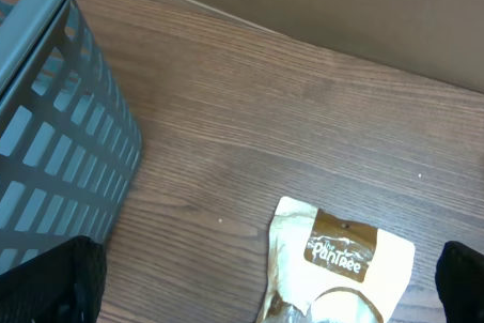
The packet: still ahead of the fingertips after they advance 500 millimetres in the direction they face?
No.
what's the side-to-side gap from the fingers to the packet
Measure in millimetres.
78 millimetres right.
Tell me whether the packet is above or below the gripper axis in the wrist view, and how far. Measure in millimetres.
206 millimetres down.
